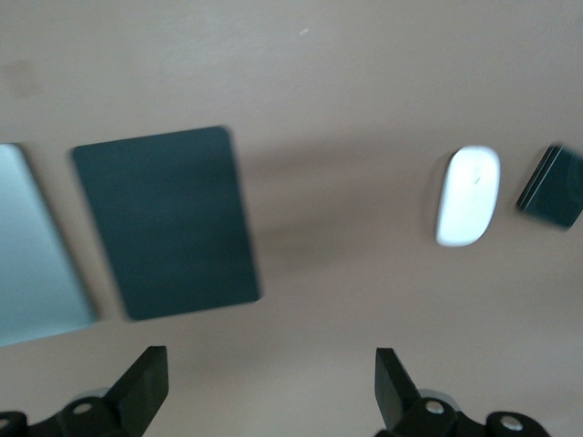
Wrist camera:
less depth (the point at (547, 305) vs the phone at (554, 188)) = The phone at (554, 188)
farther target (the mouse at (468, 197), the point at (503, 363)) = The point at (503, 363)
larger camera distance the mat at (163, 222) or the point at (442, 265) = The point at (442, 265)
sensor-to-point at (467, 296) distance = 0.459 m
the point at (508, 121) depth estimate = 0.388 m
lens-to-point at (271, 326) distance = 0.441 m
